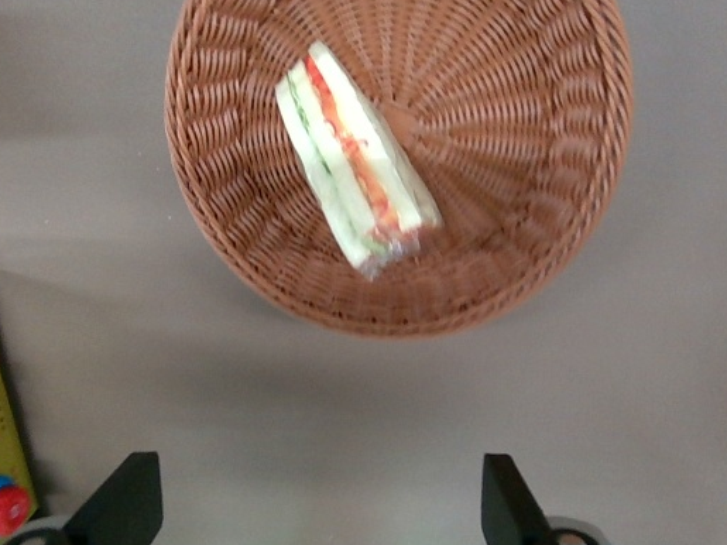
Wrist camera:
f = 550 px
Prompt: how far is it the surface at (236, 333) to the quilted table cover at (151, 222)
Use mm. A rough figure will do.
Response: I can't spot any quilted table cover.

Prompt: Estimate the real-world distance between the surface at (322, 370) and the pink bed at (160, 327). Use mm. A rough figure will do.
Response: No pink bed in view, so I can't say.

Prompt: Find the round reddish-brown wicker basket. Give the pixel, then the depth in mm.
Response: (532, 236), 386 millimetres

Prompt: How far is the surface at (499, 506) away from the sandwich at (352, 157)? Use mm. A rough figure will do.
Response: 231 millimetres

